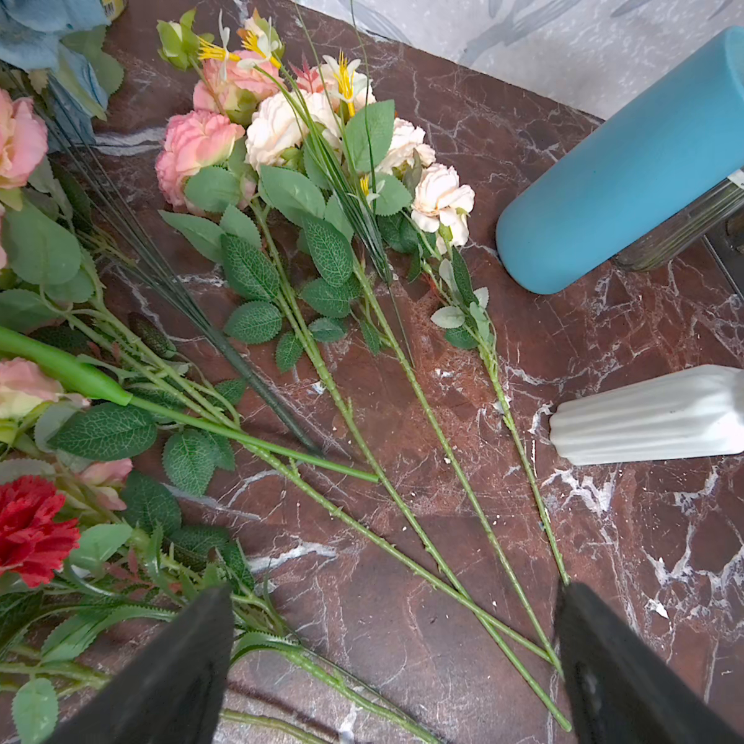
Q1. Ranking the objects by how close they appear to the image's bottom edge, closest first, does the red flower located at (7, 535) rank above the blue vase located at (717, 110)?
A1. yes

Q2. Shifting the red flower located at (7, 535) which way, left or right in the camera view, would widen the horizontal gap between it and the white ribbed vase located at (701, 411)?
A2. left

Q3. If the blue vase located at (717, 110) were perfectly sharp in this shot, would any blur on the red flower located at (7, 535) come from it being in front of the focus or behind the focus?
A3. in front of the focus

Q4. With view-space z negative in front of the camera, would the blue vase located at (717, 110) or the red flower located at (7, 535) have a z of greater magnitude? Answer the red flower located at (7, 535) or the blue vase located at (717, 110).
A4. the blue vase

Q5. If the red flower located at (7, 535) and the blue vase located at (717, 110) got mixed up and traded places, where would the blue vase located at (717, 110) sit relative to the red flower located at (7, 535) afterward, left or right?
A5. left

